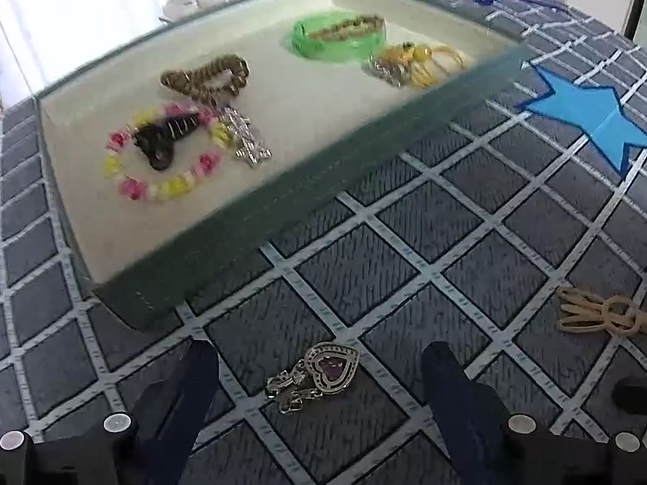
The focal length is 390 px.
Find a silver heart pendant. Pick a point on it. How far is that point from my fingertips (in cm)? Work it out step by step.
Where the fingertips would meet: at (316, 348), depth: about 13.1 cm
Silver heart pendant: at (332, 365), depth: about 12.7 cm
Forward = object depth - fingertip depth = 12.7 - 13.1 = -0.4 cm
Right of the fingertips: about 0.5 cm
Down from the fingertips: about 0.5 cm
Straight-line distance = sqrt(forward^2 + right^2 + down^2) = sqrt((-0.4)^2 + 0.5^2 + 0.5^2) = 0.8 cm
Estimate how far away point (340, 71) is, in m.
0.24
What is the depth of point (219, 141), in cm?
19.0
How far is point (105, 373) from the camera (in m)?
0.13
